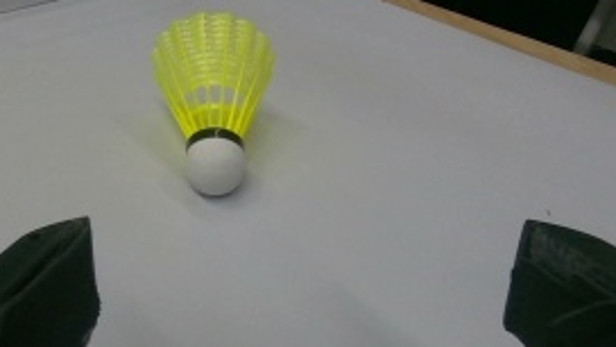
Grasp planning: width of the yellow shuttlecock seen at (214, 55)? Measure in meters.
0.047 meters

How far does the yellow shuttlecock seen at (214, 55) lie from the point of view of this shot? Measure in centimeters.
23.5 centimeters

